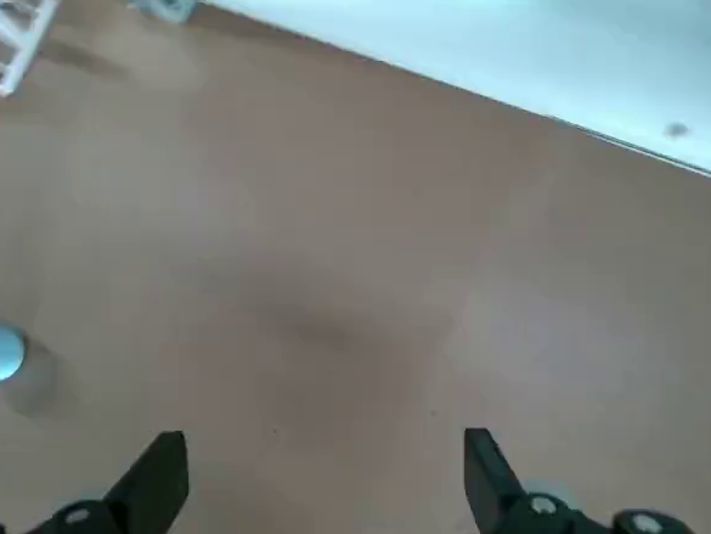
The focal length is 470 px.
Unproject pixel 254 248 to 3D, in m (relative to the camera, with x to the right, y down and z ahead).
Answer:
(-0.105, -0.019, 0.490)

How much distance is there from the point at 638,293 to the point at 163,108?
52.4 cm

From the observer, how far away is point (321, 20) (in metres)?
0.51

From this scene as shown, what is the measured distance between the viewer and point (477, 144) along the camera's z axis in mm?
468

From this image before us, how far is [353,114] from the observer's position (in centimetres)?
49.3

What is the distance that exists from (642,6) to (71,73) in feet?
2.03

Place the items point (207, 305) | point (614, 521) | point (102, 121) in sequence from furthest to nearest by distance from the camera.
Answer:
point (102, 121), point (207, 305), point (614, 521)

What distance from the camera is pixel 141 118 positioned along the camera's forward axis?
52.8 centimetres

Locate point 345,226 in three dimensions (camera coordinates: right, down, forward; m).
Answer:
(-0.010, -0.041, 0.477)

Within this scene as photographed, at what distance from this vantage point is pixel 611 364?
1.377 ft

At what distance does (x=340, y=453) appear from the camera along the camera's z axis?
1.470ft

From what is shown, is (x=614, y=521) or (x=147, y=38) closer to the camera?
(x=614, y=521)

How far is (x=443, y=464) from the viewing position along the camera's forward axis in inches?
17.00

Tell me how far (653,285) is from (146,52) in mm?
586

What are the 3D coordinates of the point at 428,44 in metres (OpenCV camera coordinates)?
(0.074, -0.226, 0.477)

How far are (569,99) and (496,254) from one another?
0.534ft

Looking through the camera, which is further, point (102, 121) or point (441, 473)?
point (102, 121)

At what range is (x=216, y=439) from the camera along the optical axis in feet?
1.54

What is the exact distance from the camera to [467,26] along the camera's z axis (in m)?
0.47

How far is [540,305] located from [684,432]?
159 mm

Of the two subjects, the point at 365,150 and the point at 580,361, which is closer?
the point at 580,361

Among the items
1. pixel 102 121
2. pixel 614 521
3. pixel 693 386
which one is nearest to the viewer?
pixel 614 521

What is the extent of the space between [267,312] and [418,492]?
22.4 centimetres
